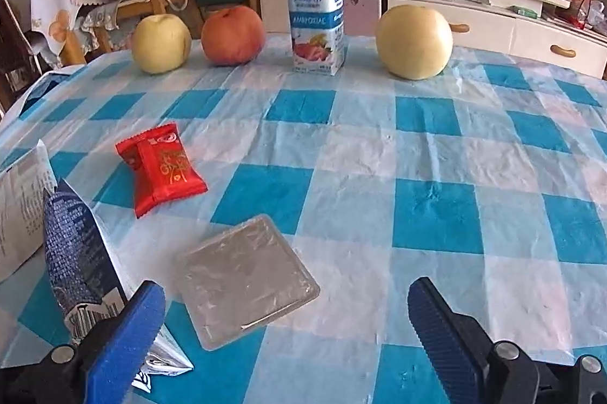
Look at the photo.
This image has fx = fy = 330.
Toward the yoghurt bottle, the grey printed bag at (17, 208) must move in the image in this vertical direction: up.
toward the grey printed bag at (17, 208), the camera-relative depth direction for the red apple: closer
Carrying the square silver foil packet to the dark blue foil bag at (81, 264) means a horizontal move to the left in the frame.
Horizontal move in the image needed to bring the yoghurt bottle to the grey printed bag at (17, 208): left.
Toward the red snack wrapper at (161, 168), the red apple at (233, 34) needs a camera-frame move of 2.7 cm to the left, 16.1 cm down and 11.8 cm back.
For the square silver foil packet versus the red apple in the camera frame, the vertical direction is down.
